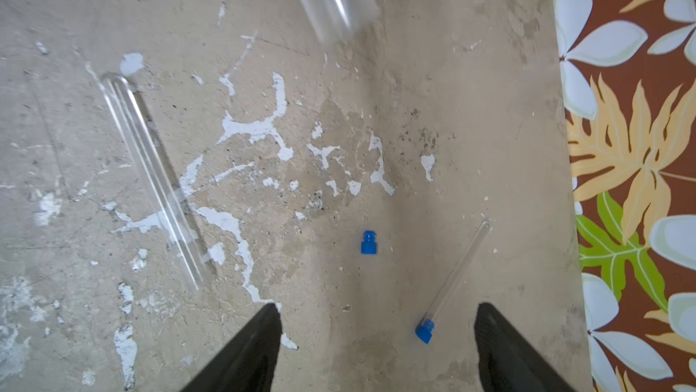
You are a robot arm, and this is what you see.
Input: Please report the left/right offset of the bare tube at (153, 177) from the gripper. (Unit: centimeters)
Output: 16.3 centimeters left to line up with the bare tube at (153, 177).
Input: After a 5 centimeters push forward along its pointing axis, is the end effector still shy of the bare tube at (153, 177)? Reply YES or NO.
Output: YES
